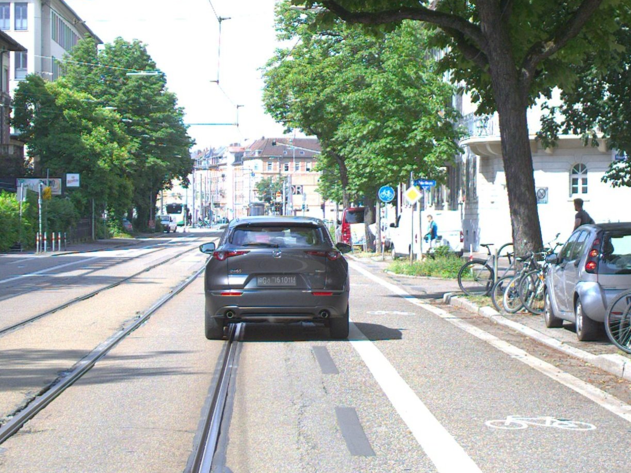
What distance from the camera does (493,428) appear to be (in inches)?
522

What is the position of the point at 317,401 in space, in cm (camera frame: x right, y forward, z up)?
(2, 1503, -139)

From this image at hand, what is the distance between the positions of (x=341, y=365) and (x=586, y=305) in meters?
5.66

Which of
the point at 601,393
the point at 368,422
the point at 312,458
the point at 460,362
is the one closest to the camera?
the point at 312,458

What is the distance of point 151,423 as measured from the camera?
1315 centimetres

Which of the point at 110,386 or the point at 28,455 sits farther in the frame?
the point at 110,386

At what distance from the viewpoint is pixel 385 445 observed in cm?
1198

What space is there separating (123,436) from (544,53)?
20153 millimetres

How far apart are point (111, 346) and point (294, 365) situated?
3.33m

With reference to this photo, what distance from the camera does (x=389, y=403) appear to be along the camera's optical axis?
1476 centimetres

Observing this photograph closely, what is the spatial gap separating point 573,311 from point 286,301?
5229 millimetres

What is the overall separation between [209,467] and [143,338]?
37.1 ft

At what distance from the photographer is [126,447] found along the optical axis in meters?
11.8

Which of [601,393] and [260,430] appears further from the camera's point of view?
[601,393]

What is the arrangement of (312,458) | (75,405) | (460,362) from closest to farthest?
(312,458), (75,405), (460,362)

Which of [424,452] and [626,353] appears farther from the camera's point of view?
[626,353]

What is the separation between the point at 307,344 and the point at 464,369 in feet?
11.1

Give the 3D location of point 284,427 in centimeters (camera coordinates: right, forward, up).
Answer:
(-23, 1310, -141)

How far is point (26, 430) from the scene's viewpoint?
1283cm

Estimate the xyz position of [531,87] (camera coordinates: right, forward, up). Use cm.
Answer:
(363, 2976, 248)

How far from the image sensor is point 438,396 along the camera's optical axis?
15529mm

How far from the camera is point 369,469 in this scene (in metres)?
10.8

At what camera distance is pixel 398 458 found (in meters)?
11.4
